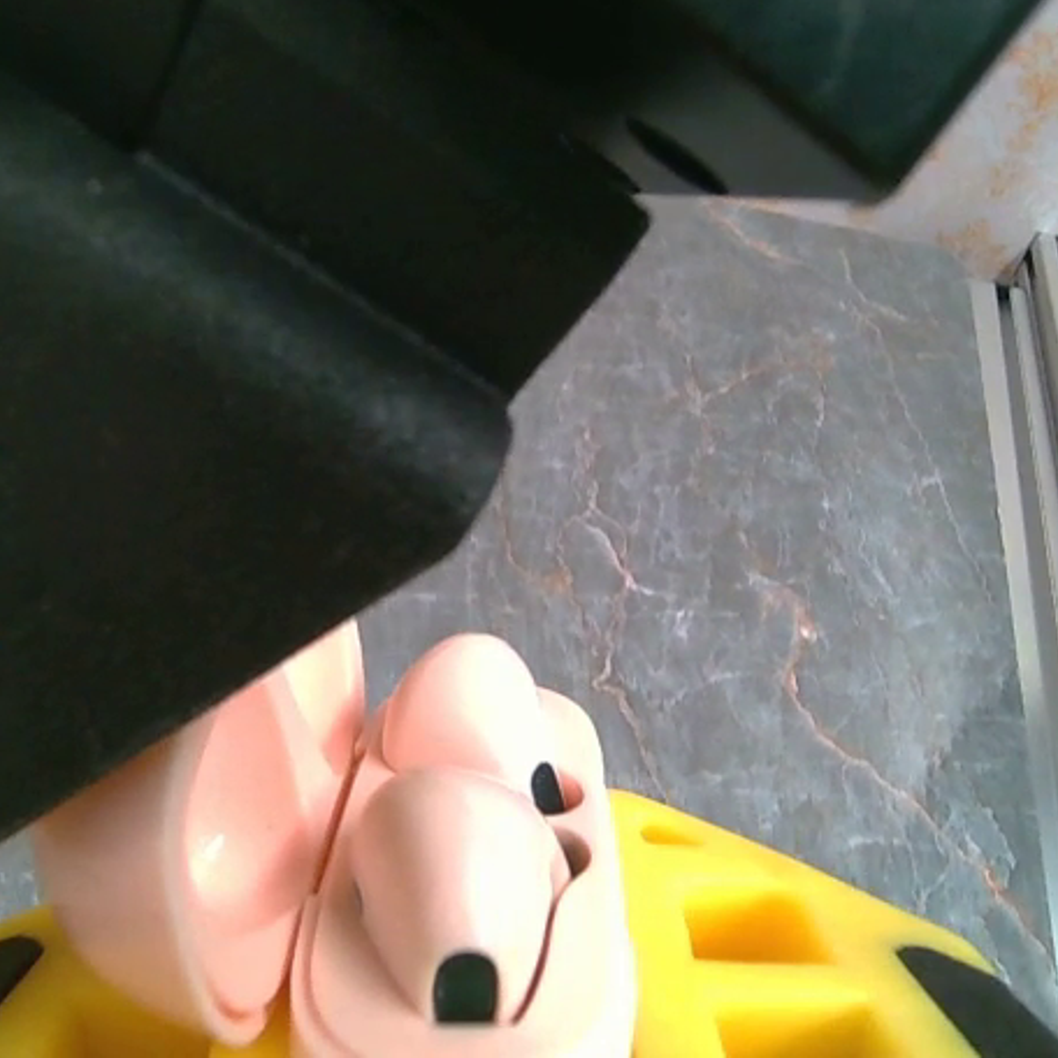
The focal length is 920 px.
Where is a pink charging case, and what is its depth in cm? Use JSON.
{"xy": [402, 873], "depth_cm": 5.6}
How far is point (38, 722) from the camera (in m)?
0.041
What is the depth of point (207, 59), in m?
0.035
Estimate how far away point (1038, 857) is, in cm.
27.7
